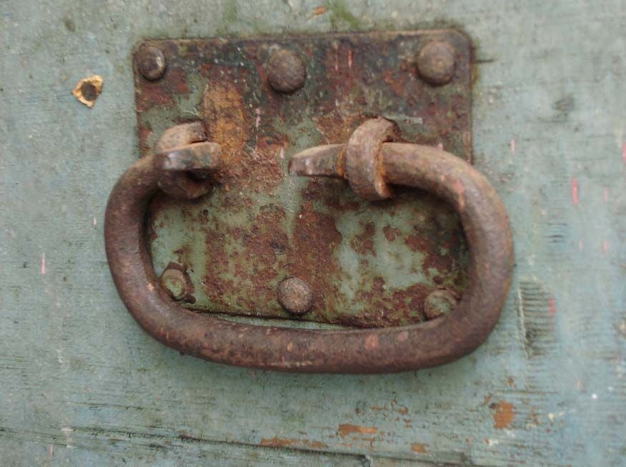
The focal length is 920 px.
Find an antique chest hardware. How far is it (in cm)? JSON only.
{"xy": [257, 185], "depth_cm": 29.5}
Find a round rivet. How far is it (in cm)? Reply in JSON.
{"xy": [285, 71], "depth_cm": 28.3}
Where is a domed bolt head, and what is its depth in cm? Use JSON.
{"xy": [436, 63], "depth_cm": 27.1}
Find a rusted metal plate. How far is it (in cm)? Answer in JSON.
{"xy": [307, 210], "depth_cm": 29.0}
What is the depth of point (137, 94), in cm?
30.3
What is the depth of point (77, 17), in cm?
30.7
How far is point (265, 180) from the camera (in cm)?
29.4
